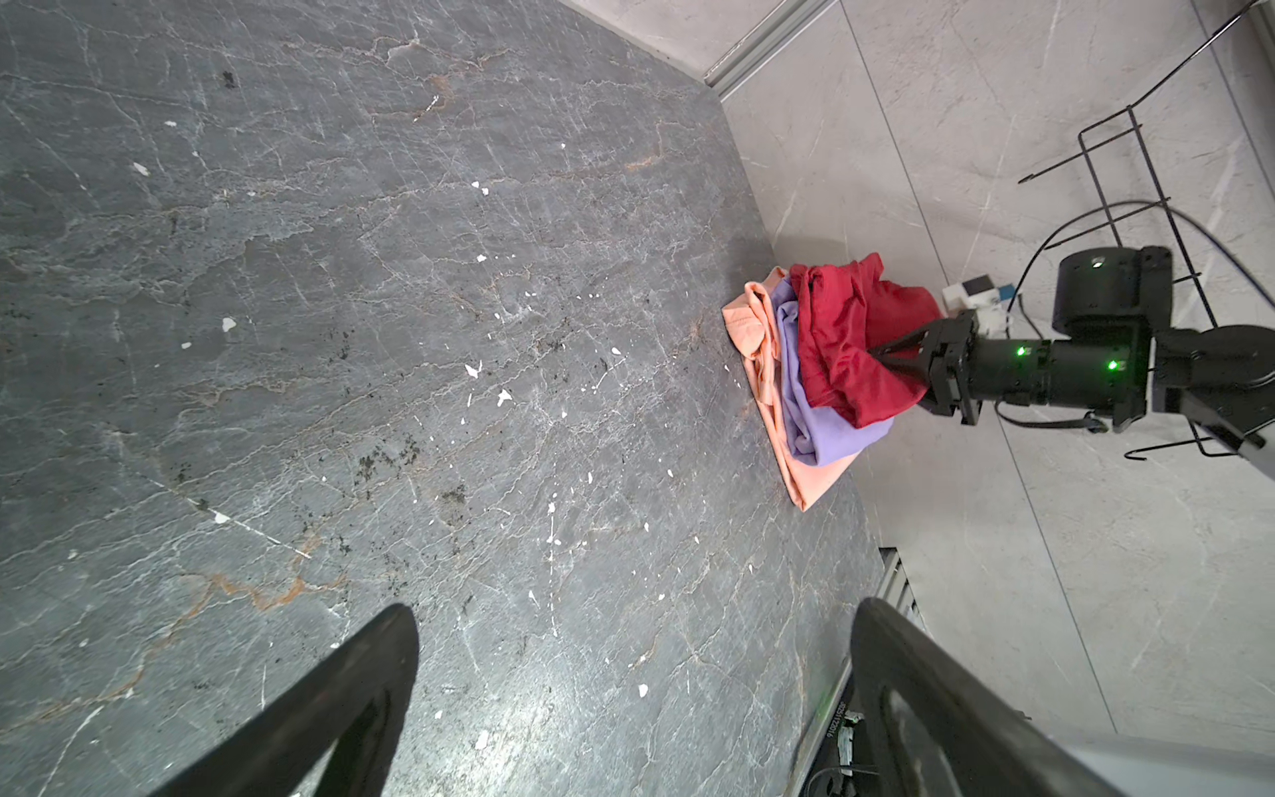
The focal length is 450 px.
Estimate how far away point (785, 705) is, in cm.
39.6
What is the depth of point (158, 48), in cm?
20.5
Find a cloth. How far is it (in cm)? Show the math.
Position in the image: (856, 311)
Endpoints: (861, 262), (880, 420)
Span in the image = sqrt((880 - 861)**2 + (420 - 262)**2) = 159 px
Actual span ~ 16.5 cm
Distance from the camera = focal length * actual span / span in the image = 450 * 16.5 / 159 = 46.7 cm
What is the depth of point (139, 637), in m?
0.16
